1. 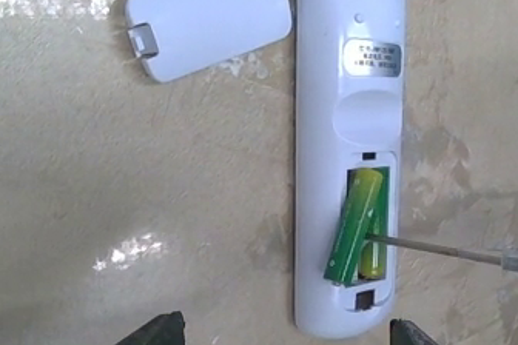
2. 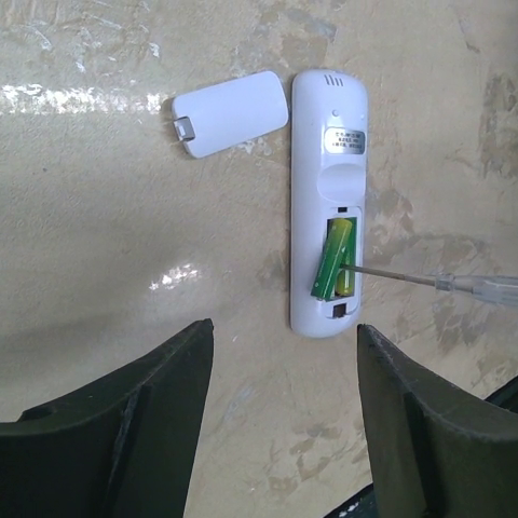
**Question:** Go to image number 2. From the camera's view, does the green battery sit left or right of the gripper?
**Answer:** right

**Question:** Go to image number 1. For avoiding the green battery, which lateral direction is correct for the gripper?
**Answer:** left

